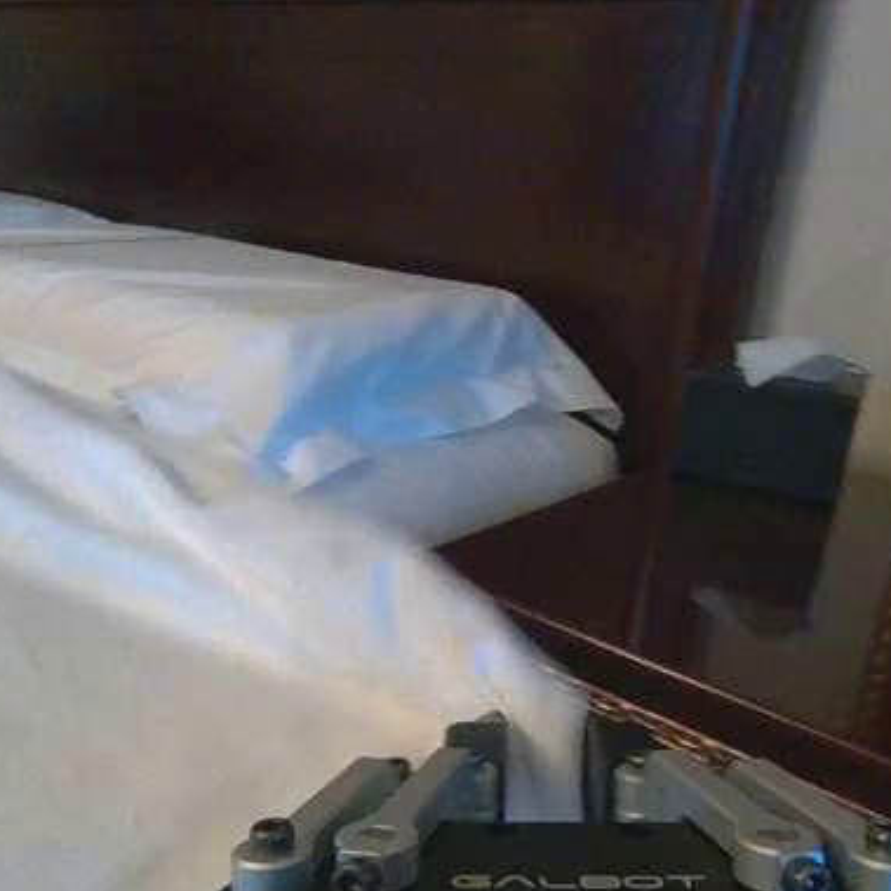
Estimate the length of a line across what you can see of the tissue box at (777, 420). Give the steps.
Real size ≈ 11.6 cm
Edge pixels: (685, 403), (848, 434)
Size in the image = √((848 - 685)² + (434 - 403)²) = 166 px
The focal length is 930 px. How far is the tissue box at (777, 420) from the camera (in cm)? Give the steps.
Depth = focal length · real size / size in the image = 930 · 11.6 / 166 = 65.0 cm
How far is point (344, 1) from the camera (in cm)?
101.7
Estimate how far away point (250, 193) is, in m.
1.181
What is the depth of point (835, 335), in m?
0.846
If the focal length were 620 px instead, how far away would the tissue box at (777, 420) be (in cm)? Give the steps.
Depth = focal length · real size / size in the image = 620 · 11.6 / 166 = 43.3 cm
